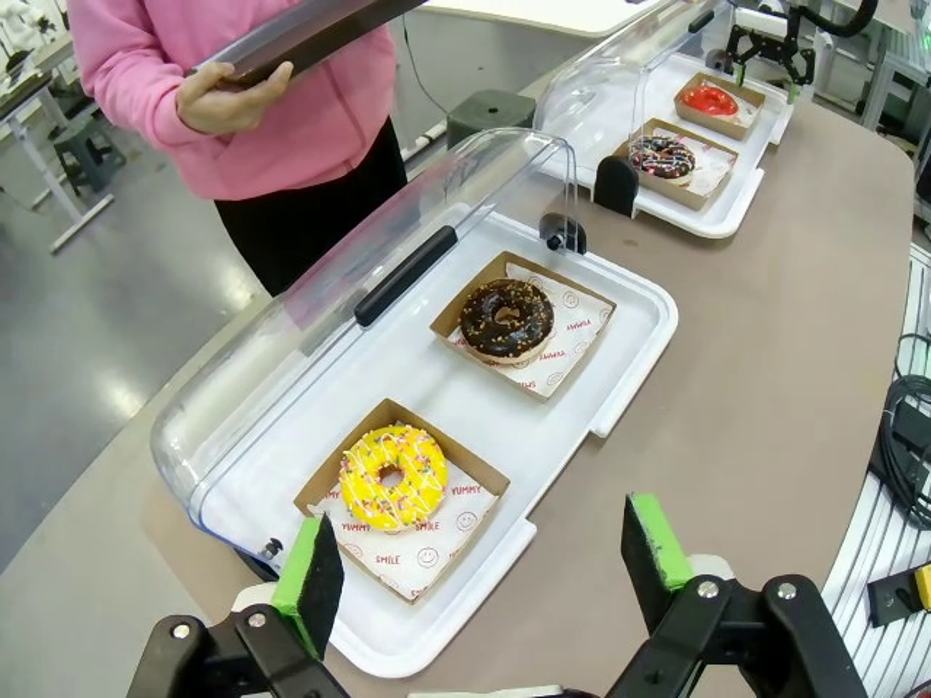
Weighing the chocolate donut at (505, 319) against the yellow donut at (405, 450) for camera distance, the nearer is the yellow donut.
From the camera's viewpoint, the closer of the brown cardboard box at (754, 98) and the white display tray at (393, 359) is the white display tray.
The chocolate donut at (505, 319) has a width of 9.2 cm.
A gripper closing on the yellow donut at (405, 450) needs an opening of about 9.3 cm.
